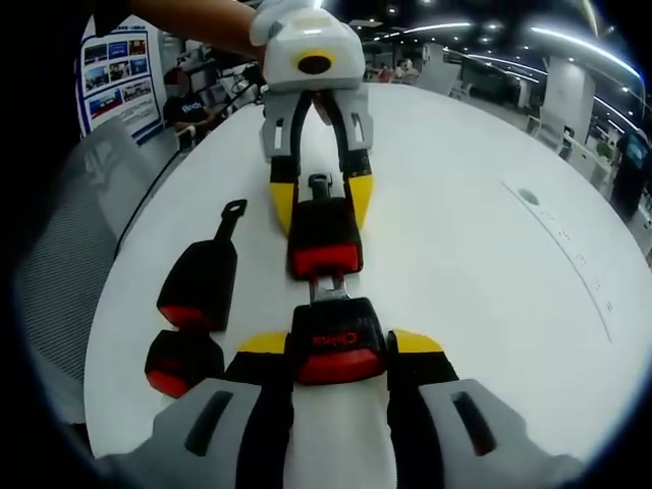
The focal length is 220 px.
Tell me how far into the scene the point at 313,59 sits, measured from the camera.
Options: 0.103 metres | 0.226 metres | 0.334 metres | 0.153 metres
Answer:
0.103 metres
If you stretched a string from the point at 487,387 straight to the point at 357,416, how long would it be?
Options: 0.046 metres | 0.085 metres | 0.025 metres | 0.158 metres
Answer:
0.085 metres
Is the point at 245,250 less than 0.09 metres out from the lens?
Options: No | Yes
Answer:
No
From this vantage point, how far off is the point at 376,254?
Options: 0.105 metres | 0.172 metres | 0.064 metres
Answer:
0.172 metres
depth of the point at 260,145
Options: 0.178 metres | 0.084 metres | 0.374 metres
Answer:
0.374 metres
